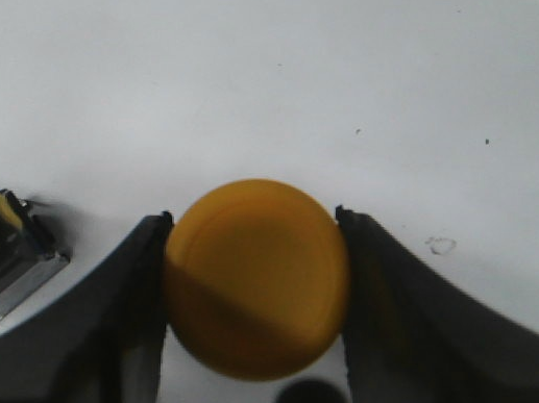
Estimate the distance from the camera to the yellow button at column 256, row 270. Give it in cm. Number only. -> 10.0
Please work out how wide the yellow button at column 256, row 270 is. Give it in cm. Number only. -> 3.7
